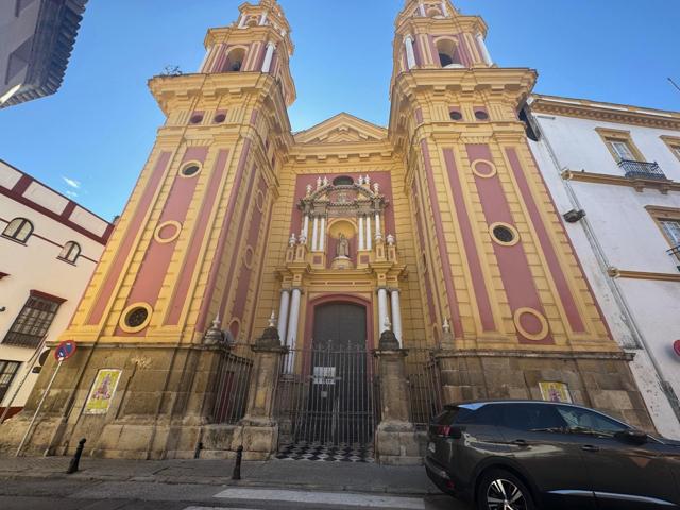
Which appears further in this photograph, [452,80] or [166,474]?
[452,80]

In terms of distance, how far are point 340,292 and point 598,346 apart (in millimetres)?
9272

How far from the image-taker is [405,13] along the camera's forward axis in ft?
71.2

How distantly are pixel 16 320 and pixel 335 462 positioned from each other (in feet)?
50.1

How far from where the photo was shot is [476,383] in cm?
837

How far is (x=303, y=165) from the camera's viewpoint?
18141mm

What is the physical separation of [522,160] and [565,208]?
8.68ft

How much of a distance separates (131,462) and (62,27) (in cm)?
909

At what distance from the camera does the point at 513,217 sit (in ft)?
37.6

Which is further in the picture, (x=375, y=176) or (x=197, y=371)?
(x=375, y=176)

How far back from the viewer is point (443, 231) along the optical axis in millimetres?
11102

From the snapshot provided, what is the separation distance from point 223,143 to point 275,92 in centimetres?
478

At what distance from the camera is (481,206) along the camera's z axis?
11695 millimetres

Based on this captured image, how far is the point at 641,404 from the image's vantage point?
816 cm

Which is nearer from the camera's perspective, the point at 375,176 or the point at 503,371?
the point at 503,371

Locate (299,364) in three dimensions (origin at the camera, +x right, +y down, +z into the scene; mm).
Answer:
(-1684, 4527, 12227)

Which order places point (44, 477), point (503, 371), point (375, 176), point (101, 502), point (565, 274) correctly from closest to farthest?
point (101, 502)
point (44, 477)
point (503, 371)
point (565, 274)
point (375, 176)

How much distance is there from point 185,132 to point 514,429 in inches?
635

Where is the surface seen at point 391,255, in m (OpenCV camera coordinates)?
(2.46, 0.03, 14.16)

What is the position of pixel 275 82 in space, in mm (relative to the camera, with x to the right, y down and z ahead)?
(-3405, -9146, 15734)

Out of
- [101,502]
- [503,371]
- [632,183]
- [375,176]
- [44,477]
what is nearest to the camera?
[101,502]

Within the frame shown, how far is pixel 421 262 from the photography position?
532 inches

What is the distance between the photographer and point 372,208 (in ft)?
52.6
